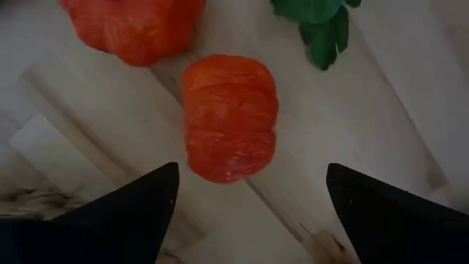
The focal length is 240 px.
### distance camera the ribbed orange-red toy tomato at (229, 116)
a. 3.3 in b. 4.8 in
b

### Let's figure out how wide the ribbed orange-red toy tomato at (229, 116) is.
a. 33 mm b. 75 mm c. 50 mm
c

